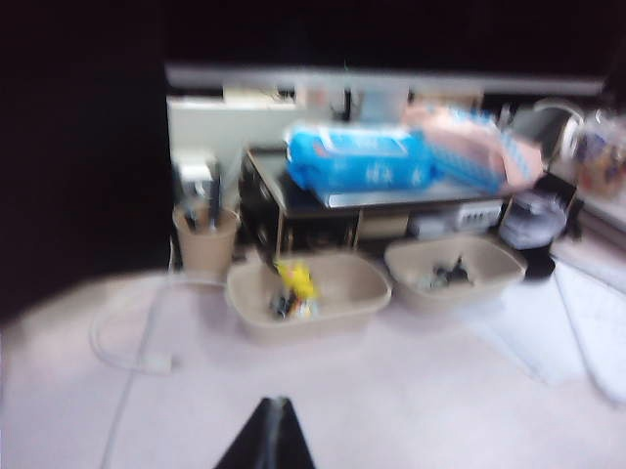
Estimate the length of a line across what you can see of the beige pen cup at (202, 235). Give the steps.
Physical size ≈ 8.3 cm
Opposite edges: (195, 272), (208, 208)
Size in pixels = √((208 - 195)² + (272 - 208)²) = 65 px
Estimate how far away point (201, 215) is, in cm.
55.2
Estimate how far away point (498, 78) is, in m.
0.59
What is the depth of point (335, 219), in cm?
54.8
